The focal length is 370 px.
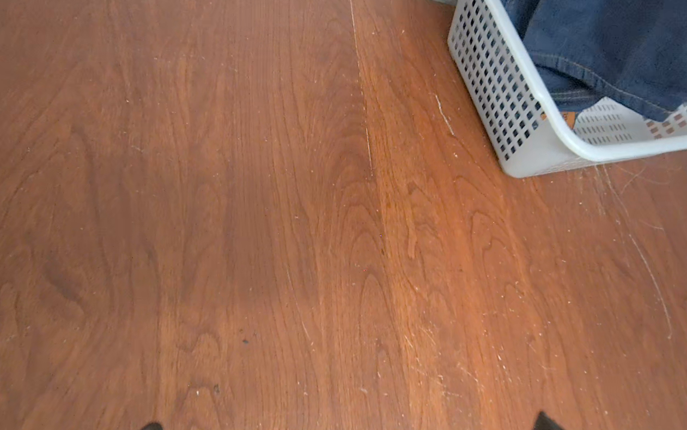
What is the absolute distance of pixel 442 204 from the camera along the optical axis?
1.196 feet

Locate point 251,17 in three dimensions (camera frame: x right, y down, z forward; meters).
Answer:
(-0.094, -0.190, 0.386)

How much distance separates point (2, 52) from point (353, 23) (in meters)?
0.319

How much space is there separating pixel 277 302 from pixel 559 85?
0.367 metres

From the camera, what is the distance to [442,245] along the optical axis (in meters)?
0.347

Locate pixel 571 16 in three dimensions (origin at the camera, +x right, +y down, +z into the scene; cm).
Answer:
(23.4, -18.9, 37.4)

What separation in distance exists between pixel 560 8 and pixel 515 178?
164mm

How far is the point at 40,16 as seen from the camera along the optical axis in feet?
1.041

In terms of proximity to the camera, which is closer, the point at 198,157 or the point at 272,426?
the point at 272,426

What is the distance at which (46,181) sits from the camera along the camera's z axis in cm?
26.9

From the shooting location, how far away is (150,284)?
26.2cm

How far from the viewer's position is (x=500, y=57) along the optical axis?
0.378 meters

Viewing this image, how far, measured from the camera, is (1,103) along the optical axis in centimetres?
28.1

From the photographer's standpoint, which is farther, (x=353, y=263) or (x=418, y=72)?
(x=418, y=72)

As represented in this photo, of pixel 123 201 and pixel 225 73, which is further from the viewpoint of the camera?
pixel 225 73

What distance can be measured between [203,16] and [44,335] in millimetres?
291

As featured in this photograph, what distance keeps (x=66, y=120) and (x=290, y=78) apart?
0.189 metres

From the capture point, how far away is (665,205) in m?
0.470

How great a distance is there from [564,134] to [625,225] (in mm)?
202

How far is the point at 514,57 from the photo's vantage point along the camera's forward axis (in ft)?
1.161

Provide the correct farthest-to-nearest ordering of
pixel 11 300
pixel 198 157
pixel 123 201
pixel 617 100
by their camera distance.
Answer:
pixel 617 100 > pixel 198 157 > pixel 123 201 > pixel 11 300

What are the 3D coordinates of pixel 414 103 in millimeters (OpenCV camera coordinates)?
(79, -114, 407)

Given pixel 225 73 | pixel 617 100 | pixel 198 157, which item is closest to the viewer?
pixel 198 157
